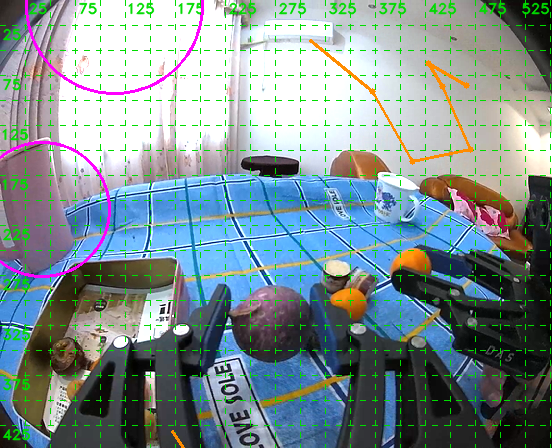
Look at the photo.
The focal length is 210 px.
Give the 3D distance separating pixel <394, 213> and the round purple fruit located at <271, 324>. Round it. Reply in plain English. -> ~17 inches
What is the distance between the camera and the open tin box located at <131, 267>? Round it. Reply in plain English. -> 7 inches, roughly.
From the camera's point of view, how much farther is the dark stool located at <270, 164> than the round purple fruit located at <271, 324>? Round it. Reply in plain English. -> Roughly 74 inches farther from the camera.
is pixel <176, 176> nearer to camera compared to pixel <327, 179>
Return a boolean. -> false
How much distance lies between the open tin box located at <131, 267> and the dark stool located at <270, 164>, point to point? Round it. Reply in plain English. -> Around 76 inches, point to point.
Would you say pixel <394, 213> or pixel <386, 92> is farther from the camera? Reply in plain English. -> That's pixel <386, 92>.
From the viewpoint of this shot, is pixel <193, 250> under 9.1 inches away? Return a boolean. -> false
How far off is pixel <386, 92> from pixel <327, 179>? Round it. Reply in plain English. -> 94 inches or so.
